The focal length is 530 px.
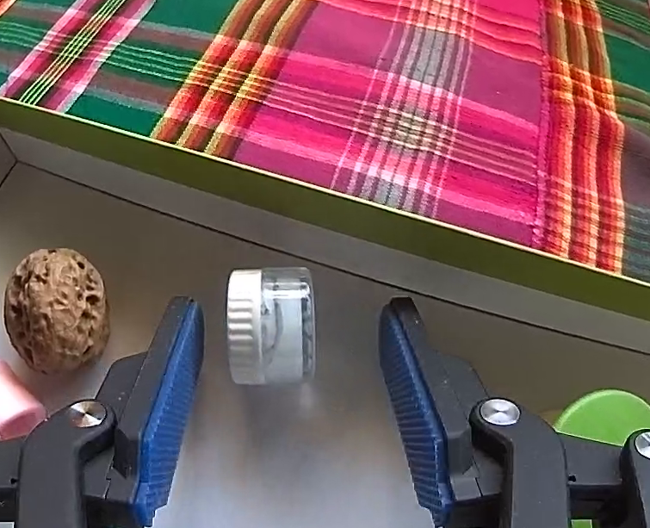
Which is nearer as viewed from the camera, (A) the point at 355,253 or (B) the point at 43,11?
(A) the point at 355,253

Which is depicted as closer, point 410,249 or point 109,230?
point 410,249

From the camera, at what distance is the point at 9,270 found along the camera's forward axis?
138 mm

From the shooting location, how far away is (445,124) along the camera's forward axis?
170 millimetres

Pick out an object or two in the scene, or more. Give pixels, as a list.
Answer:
- small clear jar [270, 324]

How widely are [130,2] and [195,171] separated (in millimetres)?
123

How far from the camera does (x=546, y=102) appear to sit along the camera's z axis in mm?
179

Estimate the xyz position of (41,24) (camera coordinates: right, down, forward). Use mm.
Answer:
(-122, -100, 187)

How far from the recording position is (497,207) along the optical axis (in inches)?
6.20

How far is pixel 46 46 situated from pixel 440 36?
161mm

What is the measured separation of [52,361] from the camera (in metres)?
0.111

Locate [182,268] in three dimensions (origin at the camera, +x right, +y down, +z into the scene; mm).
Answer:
(-39, 2, 142)

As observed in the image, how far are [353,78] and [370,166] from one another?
37mm

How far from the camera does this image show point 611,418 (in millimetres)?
99

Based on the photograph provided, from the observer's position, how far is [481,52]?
18.8cm

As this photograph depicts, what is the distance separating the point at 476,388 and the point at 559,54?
0.161 meters

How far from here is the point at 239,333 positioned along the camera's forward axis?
0.110 metres

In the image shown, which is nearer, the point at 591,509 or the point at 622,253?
the point at 591,509
